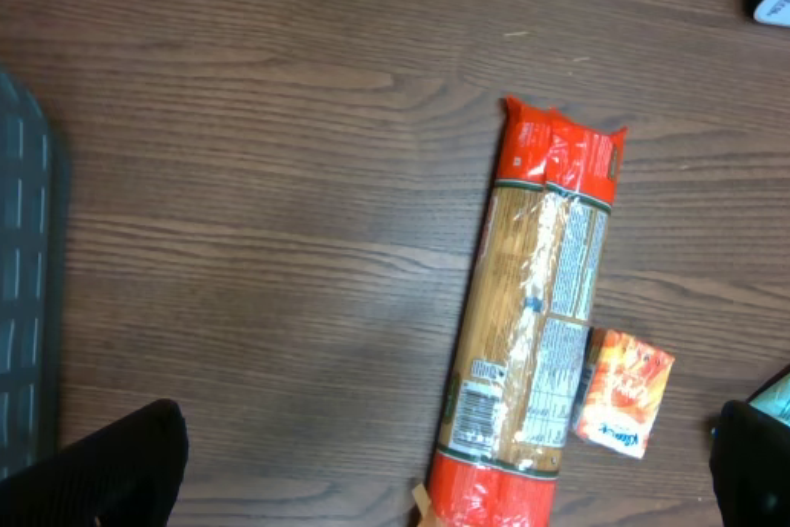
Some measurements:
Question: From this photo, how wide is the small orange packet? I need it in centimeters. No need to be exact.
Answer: roughly 6cm

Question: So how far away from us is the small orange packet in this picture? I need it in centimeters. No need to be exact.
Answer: roughly 33cm

